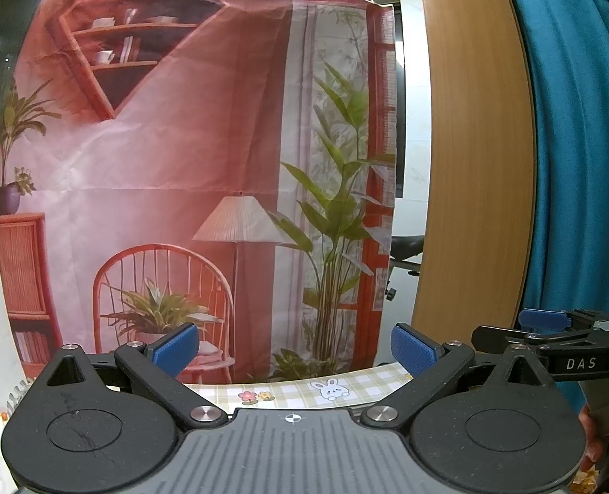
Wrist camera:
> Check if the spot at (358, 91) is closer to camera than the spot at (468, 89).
No.
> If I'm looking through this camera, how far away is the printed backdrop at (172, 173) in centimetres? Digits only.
66.6
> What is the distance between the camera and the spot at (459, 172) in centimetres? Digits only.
70.9
